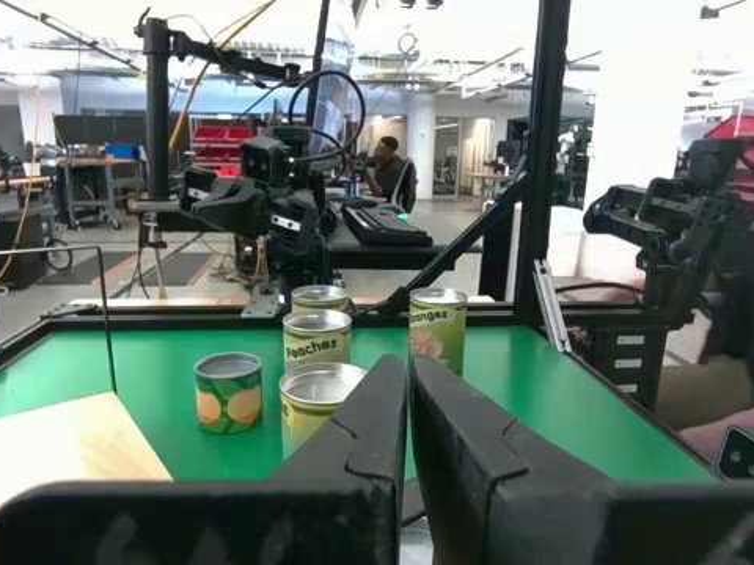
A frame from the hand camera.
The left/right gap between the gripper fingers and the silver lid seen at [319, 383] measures 4.0 centimetres to the left.
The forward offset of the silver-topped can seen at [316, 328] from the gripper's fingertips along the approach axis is 36.5 centimetres.
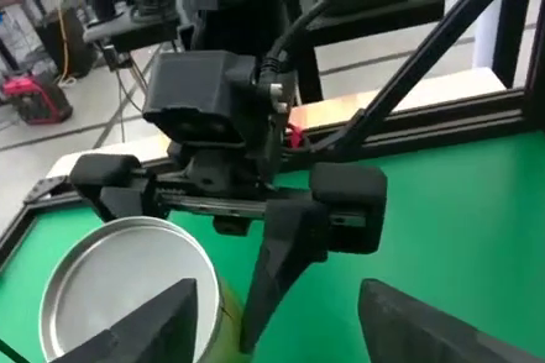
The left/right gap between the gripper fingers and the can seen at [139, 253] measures 5.8 centimetres to the left.
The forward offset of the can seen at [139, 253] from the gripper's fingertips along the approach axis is 7.1 centimetres.
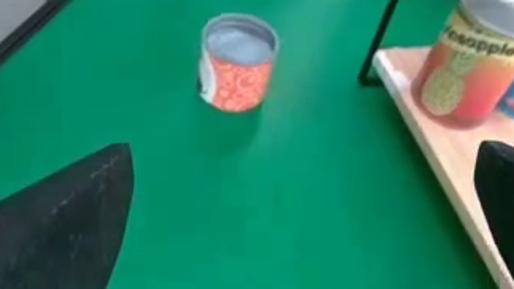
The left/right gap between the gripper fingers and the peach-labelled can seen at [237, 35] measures 3.7 centimetres to the left.
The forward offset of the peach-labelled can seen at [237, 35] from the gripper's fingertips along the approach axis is 33.1 centimetres.
